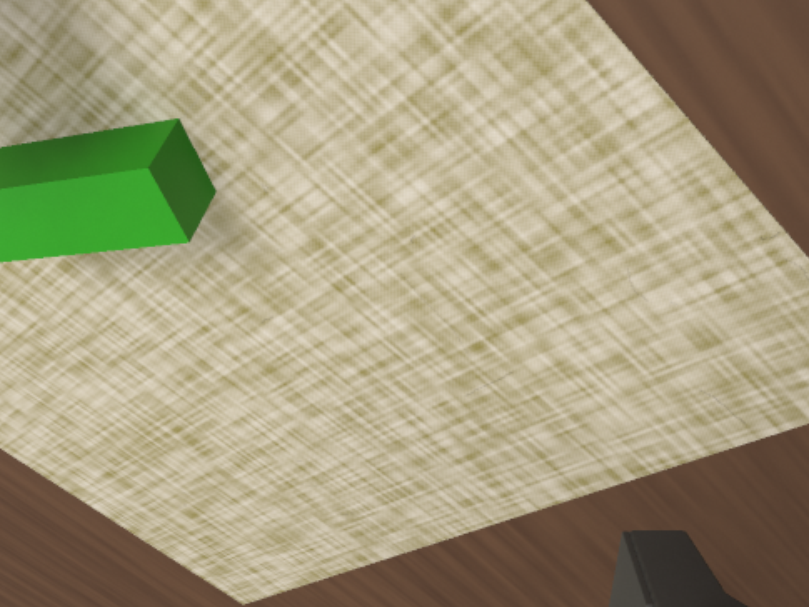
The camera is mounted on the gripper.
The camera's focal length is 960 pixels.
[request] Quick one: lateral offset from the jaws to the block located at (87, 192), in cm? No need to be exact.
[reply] 5 to the left
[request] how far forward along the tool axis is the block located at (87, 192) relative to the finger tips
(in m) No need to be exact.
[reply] 0.11
